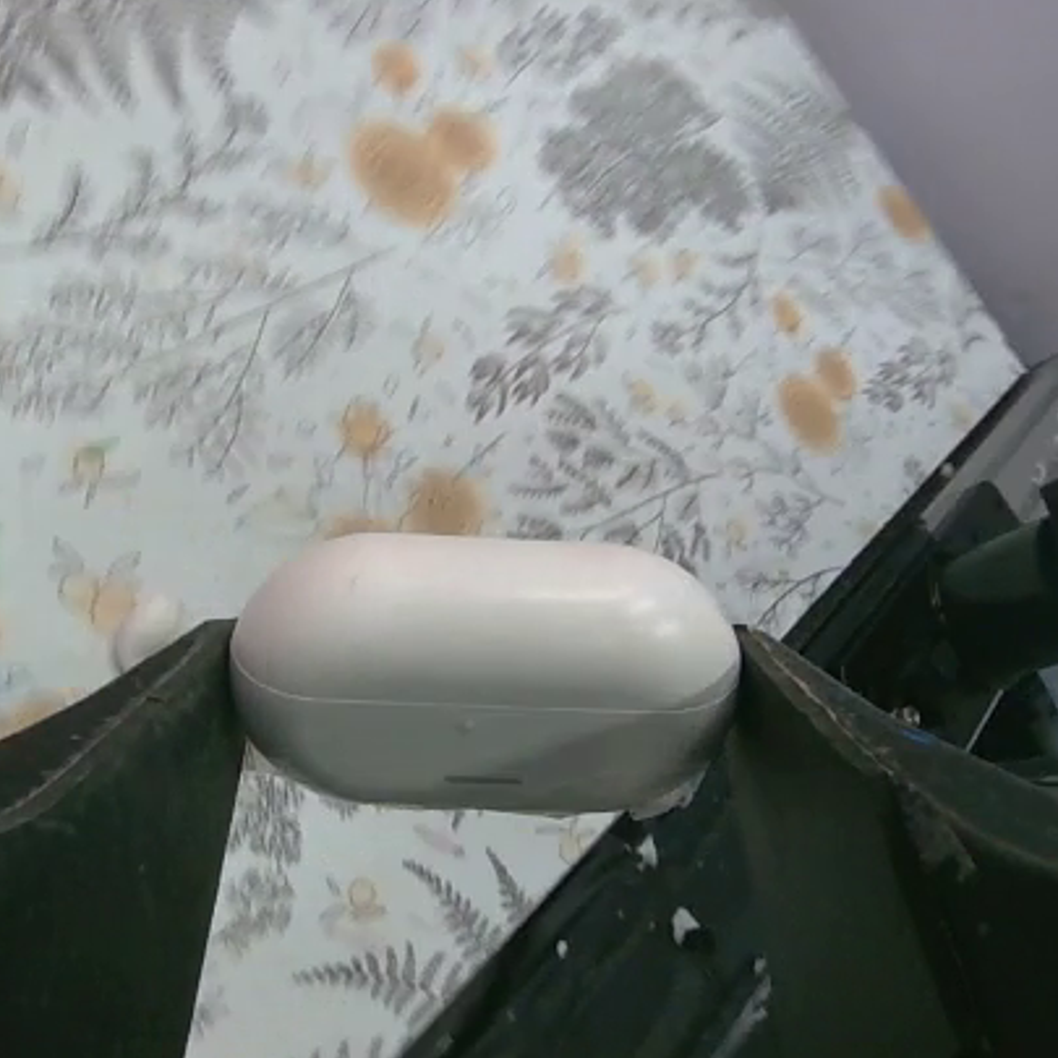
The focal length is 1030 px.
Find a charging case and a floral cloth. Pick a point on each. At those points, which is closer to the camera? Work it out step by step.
Charging case: at (502, 675), depth ≈ 12.5 cm
Floral cloth: at (427, 212), depth ≈ 39.4 cm
Comparison: 12.5 < 39.4
Closer to the camera: charging case
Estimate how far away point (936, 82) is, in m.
0.636
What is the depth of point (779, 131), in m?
0.575
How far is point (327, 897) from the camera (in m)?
0.273
